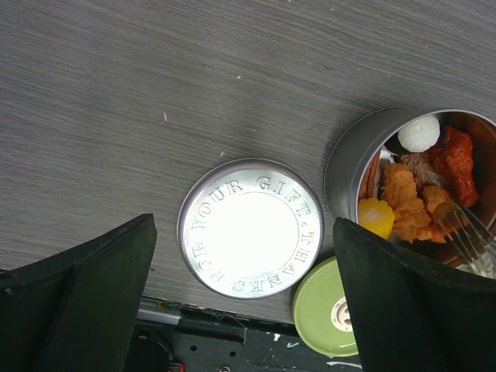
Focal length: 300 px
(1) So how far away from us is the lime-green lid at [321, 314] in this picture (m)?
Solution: About 0.301 m.
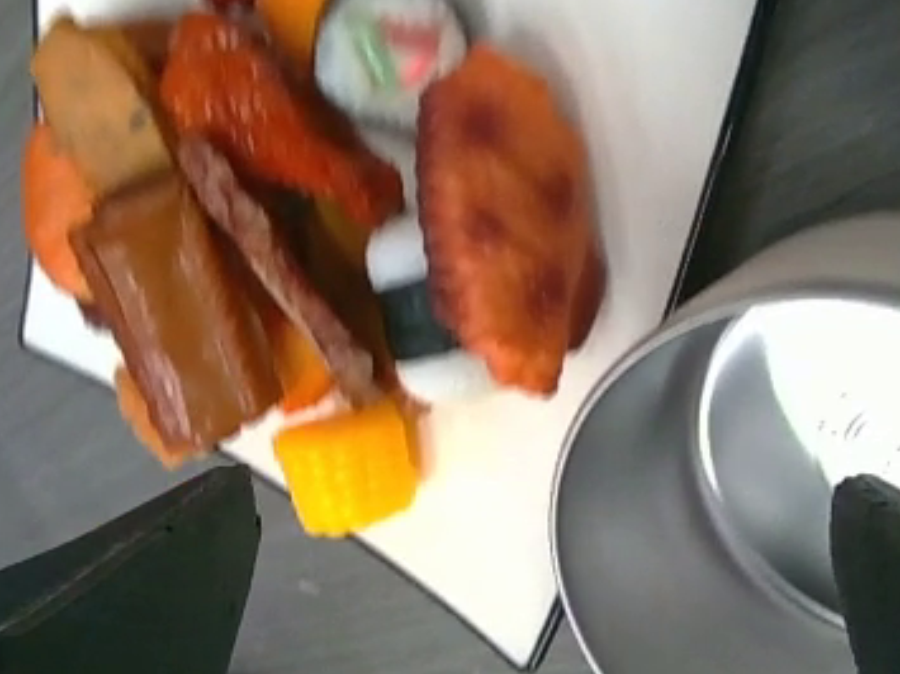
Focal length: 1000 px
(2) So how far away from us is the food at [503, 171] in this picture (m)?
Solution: About 0.209 m.
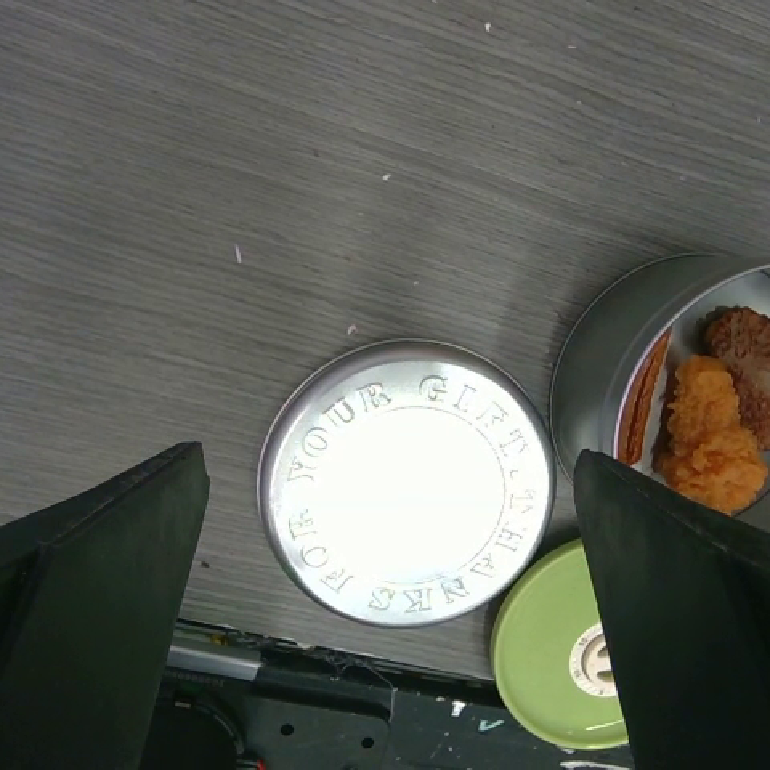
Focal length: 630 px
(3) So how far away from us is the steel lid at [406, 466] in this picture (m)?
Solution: About 0.271 m.
